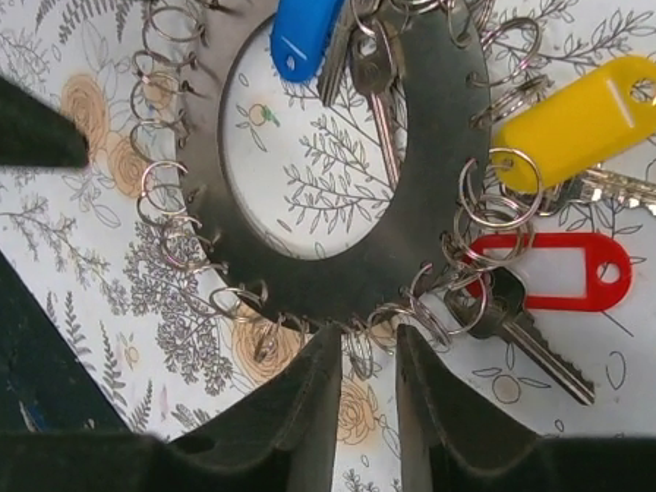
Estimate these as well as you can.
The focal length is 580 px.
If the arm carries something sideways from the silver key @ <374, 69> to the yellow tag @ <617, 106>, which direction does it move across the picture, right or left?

right

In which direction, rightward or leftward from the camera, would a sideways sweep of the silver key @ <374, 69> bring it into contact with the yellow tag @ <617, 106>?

rightward

